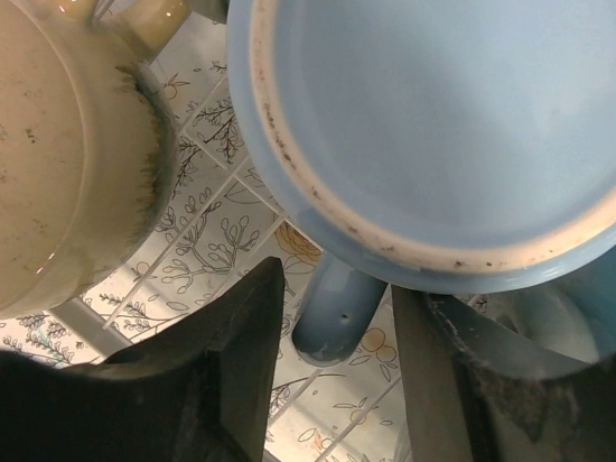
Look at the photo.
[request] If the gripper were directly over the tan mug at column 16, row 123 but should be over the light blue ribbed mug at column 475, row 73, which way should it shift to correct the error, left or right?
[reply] right
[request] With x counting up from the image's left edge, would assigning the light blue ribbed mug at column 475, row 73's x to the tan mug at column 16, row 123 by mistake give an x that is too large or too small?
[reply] too large
